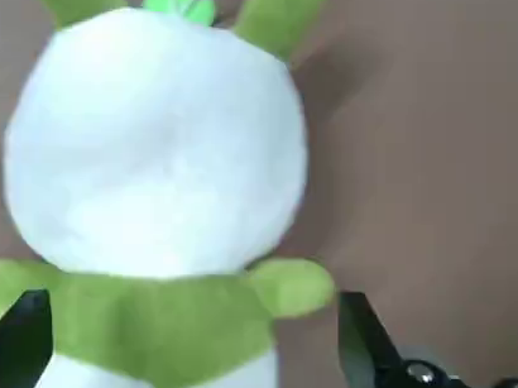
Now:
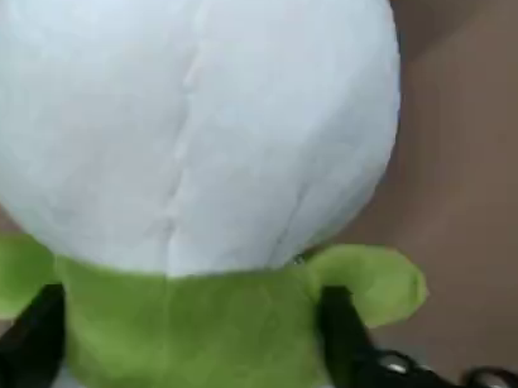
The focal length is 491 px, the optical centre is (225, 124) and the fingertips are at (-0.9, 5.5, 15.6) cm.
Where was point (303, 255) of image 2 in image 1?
[248, 267]
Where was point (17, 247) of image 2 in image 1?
[32, 267]
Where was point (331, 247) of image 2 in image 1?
[266, 260]
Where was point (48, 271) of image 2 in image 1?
[57, 282]
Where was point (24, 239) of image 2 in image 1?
[39, 261]
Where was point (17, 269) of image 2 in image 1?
[31, 283]
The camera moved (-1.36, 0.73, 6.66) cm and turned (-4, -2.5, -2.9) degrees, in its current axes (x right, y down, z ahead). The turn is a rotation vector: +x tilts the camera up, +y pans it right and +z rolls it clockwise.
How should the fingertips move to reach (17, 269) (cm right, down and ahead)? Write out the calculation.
In image 1: (31, 283)
Lens distortion: small
With the camera's turn undone = (31, 283) rotated by (4, 2.5, 2.9) degrees = (52, 235)
Disparity in x = 52 - 17 = 35 px
Pixels from centre = 52 - 225 = -173 px
Depth = (focal length * move right - pixels from centre * move ahead) / disparity = (491 * (-1.36) - (-173) * 6.66) / 35 = (-667.76 - (-1152.18)) / 35 = 484.42 / 35 = 13.8 cm
Right of the camera = (x - centre x) * depth / focal length = (17 - 225) * 13.8 / 491 = -5.8 cm
Down from the camera = (y - centre y) * depth / focal length = (269 - 124) * 13.8 / 491 = 4.1 cm
From the fingertips = (right, down, depth) - fingertips = (-5.8, 4.1, 13.8) - (-0.9, 5.5, 15.6) = (-4.9, -1.4, -1.8) cm
Between the fingers? no
